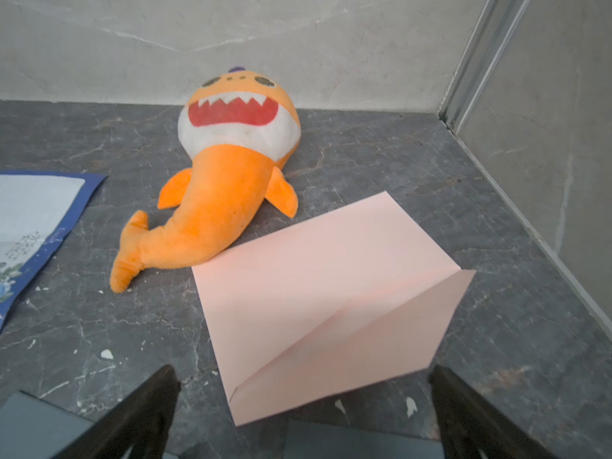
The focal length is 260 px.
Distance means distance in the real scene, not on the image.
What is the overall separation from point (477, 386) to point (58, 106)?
0.56 meters

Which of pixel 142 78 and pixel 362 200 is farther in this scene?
pixel 142 78

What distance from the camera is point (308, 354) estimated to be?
183mm

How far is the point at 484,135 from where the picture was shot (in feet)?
1.42

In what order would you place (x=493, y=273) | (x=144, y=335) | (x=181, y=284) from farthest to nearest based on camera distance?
(x=493, y=273) → (x=181, y=284) → (x=144, y=335)

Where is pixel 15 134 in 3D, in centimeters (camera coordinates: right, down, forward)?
(-35.1, -10.7, 31.5)

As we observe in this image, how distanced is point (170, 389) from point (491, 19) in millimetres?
550

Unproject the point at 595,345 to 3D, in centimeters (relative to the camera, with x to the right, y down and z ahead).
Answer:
(23.5, 8.7, 20.5)

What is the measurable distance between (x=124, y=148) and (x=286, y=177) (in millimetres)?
199

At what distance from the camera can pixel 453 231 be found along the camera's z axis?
0.27 metres

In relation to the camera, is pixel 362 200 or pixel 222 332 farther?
pixel 362 200

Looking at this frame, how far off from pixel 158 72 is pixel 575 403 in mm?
566

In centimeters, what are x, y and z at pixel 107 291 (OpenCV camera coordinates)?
(-15.5, 4.5, 20.2)

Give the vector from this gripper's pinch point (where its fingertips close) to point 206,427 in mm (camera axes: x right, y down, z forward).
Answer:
(-61, 60, 60)

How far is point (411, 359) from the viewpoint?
0.18 metres

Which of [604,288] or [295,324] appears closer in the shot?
[295,324]

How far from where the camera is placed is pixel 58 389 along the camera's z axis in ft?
0.53

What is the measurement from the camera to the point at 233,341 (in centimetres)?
18.4

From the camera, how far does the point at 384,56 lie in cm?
40.3

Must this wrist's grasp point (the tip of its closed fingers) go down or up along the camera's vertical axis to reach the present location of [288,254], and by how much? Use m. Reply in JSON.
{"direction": "up", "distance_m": 0.029}

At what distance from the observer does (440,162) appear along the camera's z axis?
1.138ft

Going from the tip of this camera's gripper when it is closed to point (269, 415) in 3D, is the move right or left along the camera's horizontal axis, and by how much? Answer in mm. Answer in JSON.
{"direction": "left", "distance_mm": 24}

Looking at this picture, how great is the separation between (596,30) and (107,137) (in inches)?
22.84

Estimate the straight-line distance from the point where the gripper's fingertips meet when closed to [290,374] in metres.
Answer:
0.09

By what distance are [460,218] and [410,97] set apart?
270 mm

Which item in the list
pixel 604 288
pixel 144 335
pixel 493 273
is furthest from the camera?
pixel 604 288

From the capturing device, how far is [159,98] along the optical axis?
0.41 meters
